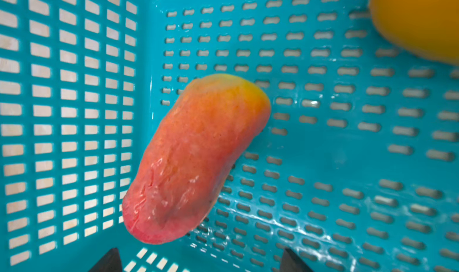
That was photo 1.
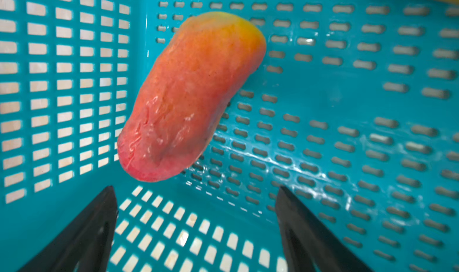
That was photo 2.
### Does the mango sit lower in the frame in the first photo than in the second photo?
Yes.

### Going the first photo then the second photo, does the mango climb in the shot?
Yes.

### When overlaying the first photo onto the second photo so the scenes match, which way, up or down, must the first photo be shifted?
Up.

